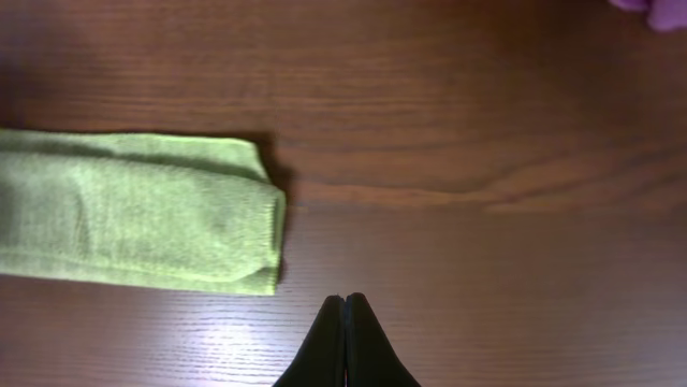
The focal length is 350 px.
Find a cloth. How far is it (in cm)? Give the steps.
Location: (140, 210)
Edge pixels: (135, 285), (144, 135)
Apparent span = sqrt((144 - 135)^2 + (285 - 135)^2) = 150 px
True span ≈ 12.2 cm
Distance from the camera = focal length * true span / apparent span = 350 * 12.2 / 150 = 28.5 cm
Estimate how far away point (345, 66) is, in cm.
27.1
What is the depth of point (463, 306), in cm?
27.4
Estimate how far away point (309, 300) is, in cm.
27.8
